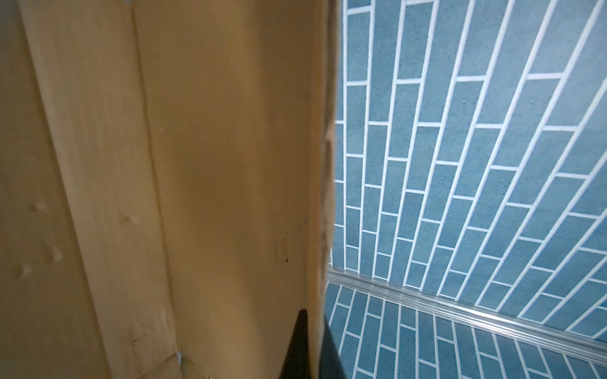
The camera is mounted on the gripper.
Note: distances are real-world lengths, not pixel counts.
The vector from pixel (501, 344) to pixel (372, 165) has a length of 49 cm.
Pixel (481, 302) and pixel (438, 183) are 33 cm apart.
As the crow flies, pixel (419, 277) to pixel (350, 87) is 46 cm.
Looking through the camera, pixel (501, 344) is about 49 cm away.
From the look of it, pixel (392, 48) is 33 cm from the camera.
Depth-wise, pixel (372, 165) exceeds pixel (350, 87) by 6 cm.
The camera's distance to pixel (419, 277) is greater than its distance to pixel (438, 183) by 14 cm.
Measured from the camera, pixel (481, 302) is 52 cm away.
